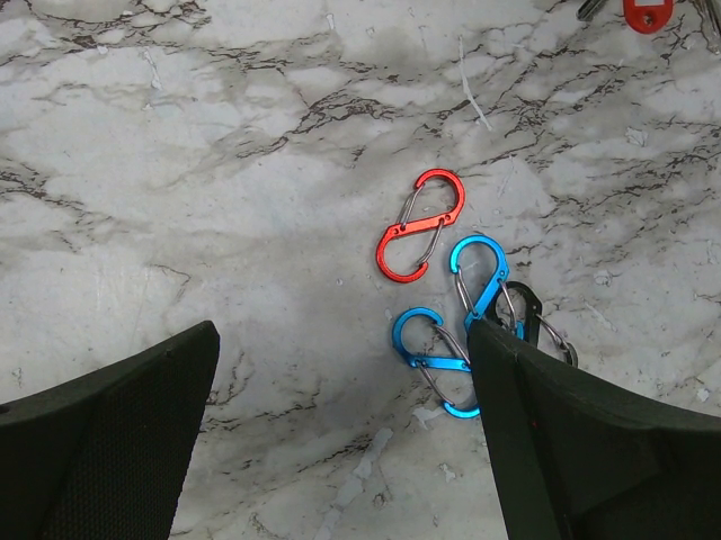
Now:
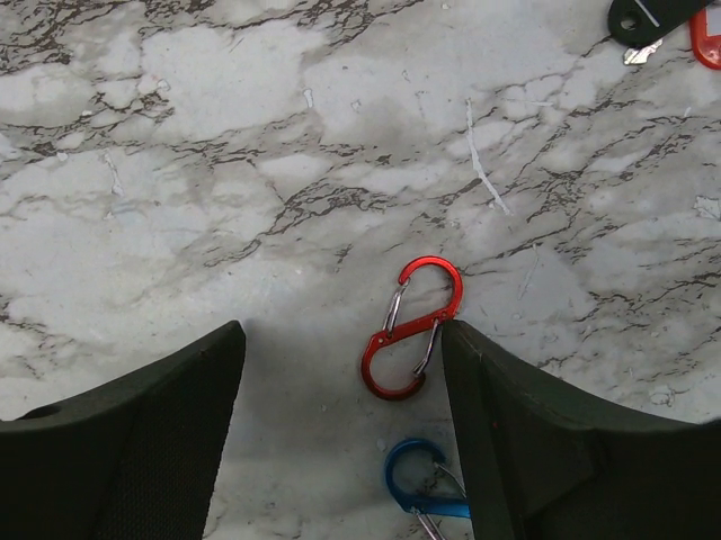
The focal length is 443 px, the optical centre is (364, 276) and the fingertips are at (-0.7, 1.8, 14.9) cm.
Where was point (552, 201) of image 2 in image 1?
[524, 123]
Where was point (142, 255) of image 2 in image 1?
[179, 144]
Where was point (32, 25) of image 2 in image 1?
out of view
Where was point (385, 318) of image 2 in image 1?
[398, 216]
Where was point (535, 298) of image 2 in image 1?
[511, 198]
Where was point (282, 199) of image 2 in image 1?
[306, 104]
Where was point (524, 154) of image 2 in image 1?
[503, 84]
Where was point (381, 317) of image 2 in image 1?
[391, 210]
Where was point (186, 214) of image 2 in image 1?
[221, 110]
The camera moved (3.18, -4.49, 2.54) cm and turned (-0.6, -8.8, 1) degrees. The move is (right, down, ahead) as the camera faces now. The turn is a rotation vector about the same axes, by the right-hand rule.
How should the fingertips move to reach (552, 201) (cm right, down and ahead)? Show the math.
Same point in image 1: (524, 123)
Lens distortion: small
Without the rotation = (524, 123) rotated by (0.6, 8.8, -1) degrees = (604, 103)
Disparity in y = 103 − 201 = -98 px
Pixels from centre = 103 − 276 = -173 px
Depth = (focal length × move down − pixels from centre × move ahead) ÷ disparity = (443 × (-4.49) − (-173) × 2.54) ÷ (-98) = (-1989.07 − (-439.42)) ÷ (-98) = -1549.65 ÷ (-98) = 15.8 cm
Right of the camera = (x − centre x) × depth ÷ focal length = (552 − 364) × 15.8 ÷ 443 = 6.7 cm
Down from the camera = (y − centre y) × depth ÷ focal length = (201 − 276) × 15.8 ÷ 443 = -2.7 cm
From the fingertips = (right, down, depth) − fingertips = (6.7, -2.7, 15.8) − (-0.7, 1.8, 14.9) = (7.4, -4.5, 0.9) cm
Between the fingers? no
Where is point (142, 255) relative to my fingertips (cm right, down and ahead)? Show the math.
Same point in image 1: (179, 144)
Lens distortion: small
Without the rotation = (179, 144) rotated by (0.6, 8.8, -1) degrees = (252, 148)
Disparity in x = 252 − 142 = 110 px
Pixels from centre = 252 − 364 = -112 px
Depth = (focal length × move right − pixels from centre × move ahead) ÷ disparity = (443 × 3.18 − (-112) × 2.54) ÷ 110 = (1408.74 − (-284.48)) ÷ 110 = 1693.22 ÷ 110 = 15.4 cm
Right of the camera = (x − centre x) × depth ÷ focal length = (142 − 364) × 15.4 ÷ 443 = -7.7 cm
Down from the camera = (y − centre y) × depth ÷ focal length = (255 − 276) × 15.4 ÷ 443 = -0.7 cm
From the fingertips = (right, down, depth) − fingertips = (-7.7, -0.7, 15.4) − (-0.7, 1.8, 14.9) = (-7.0, -2.5, 0.5) cm
Between the fingers? no
